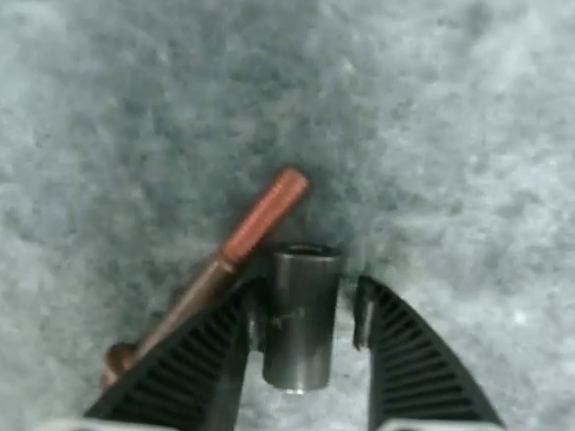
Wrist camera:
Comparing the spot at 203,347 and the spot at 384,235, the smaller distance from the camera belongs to the spot at 203,347.
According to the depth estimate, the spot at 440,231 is 0.13 meters from the camera.
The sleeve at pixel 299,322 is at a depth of 0.11 meters.
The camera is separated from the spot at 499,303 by 0.13 meters.
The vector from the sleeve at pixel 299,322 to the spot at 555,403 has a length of 0.09 meters.
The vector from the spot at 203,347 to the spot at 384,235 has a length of 0.06 meters.
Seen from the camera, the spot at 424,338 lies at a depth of 0.10 meters.
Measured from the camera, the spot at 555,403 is 0.14 meters away.
